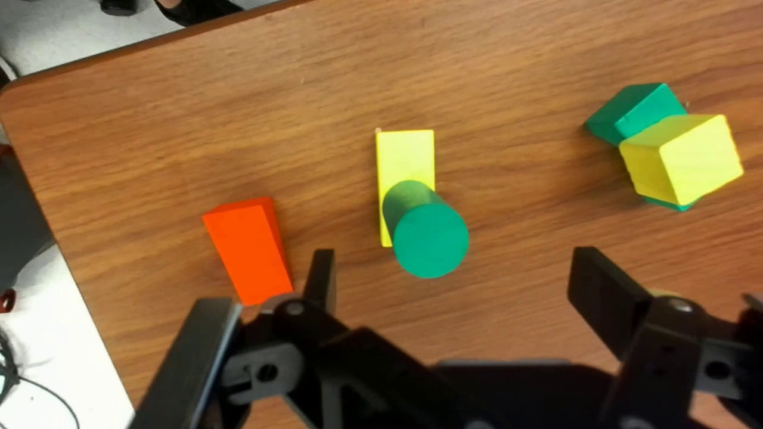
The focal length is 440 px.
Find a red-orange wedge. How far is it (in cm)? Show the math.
Pixel: (250, 257)
Endpoints: (221, 259), (282, 243)
Size in pixels = √((282 − 221)² + (259 − 243)²) = 63 px
True size ≈ 3.2 cm
Depth = focal length × true size ÷ size in pixels = 440 × 3.2 ÷ 63 = 22.3 cm
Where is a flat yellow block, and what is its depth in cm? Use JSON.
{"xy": [407, 156], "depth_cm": 22.2}
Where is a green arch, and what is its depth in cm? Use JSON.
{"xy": [641, 110], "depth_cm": 20.4}
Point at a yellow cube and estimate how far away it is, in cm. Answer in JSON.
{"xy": [694, 156], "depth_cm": 18.2}
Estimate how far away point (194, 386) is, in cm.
8.5
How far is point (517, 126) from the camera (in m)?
0.23
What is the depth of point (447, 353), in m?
0.27
